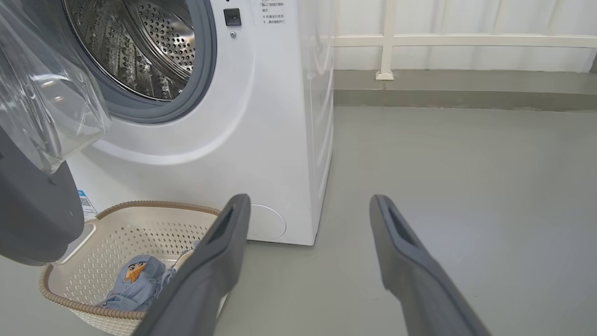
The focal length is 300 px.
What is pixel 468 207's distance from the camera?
714 mm

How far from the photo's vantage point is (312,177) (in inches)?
21.42

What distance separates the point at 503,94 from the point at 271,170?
0.99 metres

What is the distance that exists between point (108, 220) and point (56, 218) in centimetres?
36.6

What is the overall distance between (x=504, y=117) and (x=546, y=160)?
27.5 centimetres

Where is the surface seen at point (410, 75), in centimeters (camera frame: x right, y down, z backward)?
(45.9, -37.9, -123.7)

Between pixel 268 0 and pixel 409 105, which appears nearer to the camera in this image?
pixel 268 0

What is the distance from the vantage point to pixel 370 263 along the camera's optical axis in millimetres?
610

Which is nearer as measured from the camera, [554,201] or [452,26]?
[554,201]

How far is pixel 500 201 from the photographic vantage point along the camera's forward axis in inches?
28.36

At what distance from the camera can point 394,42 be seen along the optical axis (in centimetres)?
112.2

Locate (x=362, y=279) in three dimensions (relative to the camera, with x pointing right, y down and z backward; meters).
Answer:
(0.119, 0.209, -0.584)

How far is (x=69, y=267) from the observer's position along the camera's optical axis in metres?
0.51

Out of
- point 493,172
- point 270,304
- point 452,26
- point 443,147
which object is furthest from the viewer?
point 452,26

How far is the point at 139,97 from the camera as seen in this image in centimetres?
54.3

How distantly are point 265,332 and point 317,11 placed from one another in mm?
541

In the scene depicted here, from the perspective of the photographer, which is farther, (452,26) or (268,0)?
(452,26)

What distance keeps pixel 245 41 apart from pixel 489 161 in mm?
771

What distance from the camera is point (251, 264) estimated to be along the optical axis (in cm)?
62.5

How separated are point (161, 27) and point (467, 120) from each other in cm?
99.5

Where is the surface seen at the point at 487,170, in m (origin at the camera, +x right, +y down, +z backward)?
(0.510, 0.007, -0.818)

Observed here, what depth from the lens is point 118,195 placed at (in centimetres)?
64.1

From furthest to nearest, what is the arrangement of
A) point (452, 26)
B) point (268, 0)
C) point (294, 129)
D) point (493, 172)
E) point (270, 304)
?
point (452, 26)
point (493, 172)
point (270, 304)
point (294, 129)
point (268, 0)
